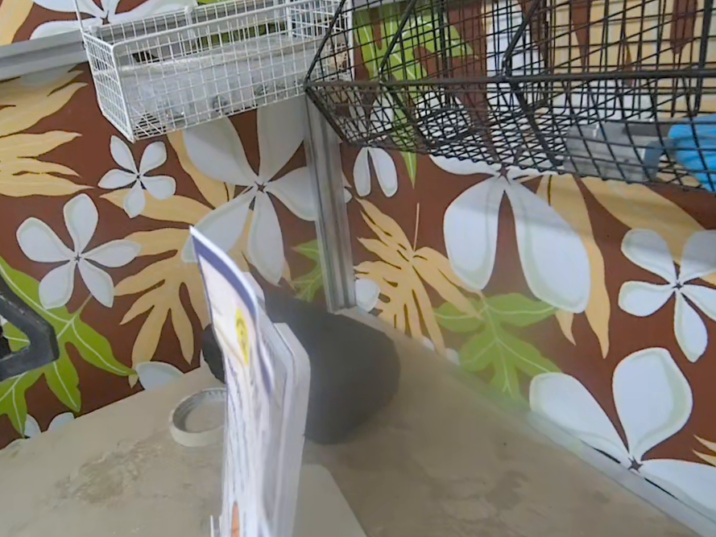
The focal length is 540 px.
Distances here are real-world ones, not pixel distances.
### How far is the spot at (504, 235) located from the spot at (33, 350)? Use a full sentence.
From the spot at (504, 235) to the spot at (33, 350) it is 0.471 m.

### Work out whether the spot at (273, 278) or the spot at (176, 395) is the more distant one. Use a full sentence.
Of the pair the spot at (273, 278) and the spot at (176, 395), the one farther out is the spot at (273, 278).

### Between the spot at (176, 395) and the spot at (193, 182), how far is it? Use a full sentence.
A straight line from the spot at (193, 182) to the spot at (176, 395) would be 0.272 m long.

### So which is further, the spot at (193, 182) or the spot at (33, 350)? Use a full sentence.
From the camera's viewpoint, the farther of the spot at (193, 182) and the spot at (33, 350) is the spot at (193, 182).

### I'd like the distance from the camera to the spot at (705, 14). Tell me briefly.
The spot at (705, 14) is at a depth of 0.356 m.

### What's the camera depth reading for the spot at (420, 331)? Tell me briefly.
The spot at (420, 331) sits 0.760 m from the camera.

